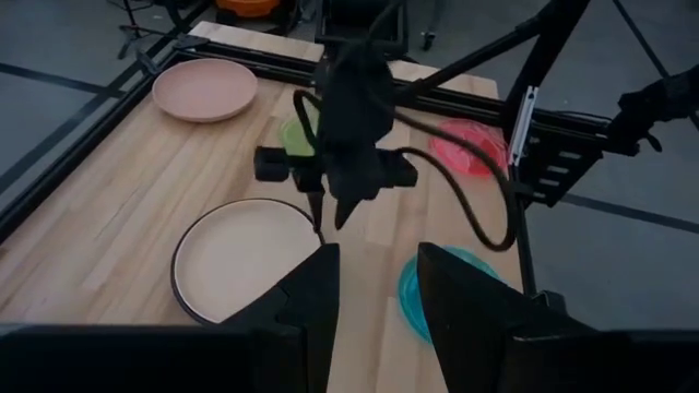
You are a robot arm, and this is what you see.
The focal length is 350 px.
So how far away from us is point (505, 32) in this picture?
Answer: 9.8 feet
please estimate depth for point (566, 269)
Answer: 5.3 feet
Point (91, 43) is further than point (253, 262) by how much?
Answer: 6.1 feet
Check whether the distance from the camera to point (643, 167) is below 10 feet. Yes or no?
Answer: yes
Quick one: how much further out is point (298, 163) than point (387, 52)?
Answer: 0.2 feet
